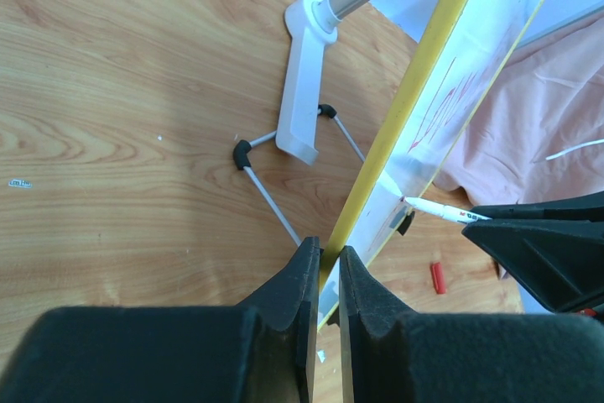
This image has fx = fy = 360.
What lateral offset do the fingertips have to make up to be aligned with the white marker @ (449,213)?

Right by 3.1 inches

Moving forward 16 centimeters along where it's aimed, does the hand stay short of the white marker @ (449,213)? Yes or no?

No

